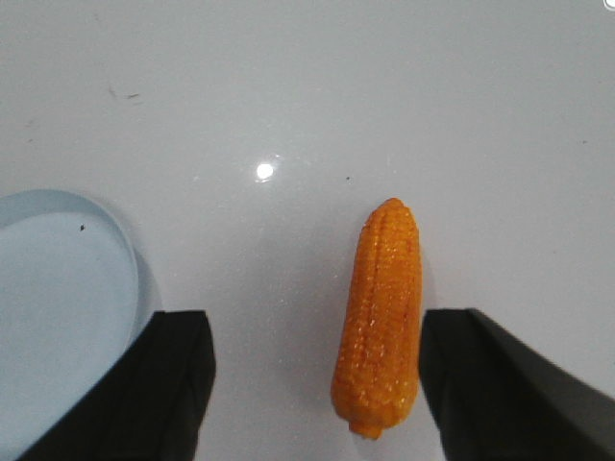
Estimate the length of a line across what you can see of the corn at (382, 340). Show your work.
True size ≈ 13.3 cm
Edge pixels: (365, 436), (407, 208)
Size in pixels = √((407 − 365)² + (436 − 208)²) = 232 px
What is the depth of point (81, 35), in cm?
43.6
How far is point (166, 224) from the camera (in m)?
0.348
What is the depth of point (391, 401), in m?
0.242
